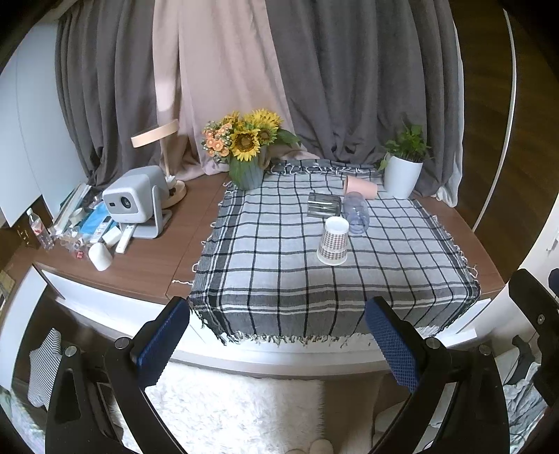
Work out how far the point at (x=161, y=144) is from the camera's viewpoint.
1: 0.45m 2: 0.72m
2
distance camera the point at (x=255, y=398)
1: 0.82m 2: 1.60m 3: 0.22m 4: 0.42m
1
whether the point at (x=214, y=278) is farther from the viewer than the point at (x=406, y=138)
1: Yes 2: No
2
